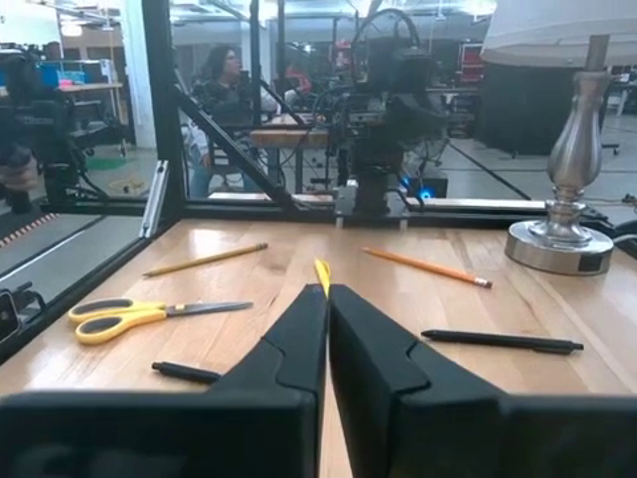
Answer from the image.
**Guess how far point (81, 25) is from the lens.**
Around 410.8 cm.

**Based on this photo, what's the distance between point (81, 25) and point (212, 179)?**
Just about 442.4 cm.

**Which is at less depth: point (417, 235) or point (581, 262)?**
Point (581, 262) is nearer the lens.

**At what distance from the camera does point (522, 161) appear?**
Point (522, 161) sits about 417.2 cm away.

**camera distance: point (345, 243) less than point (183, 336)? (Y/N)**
N

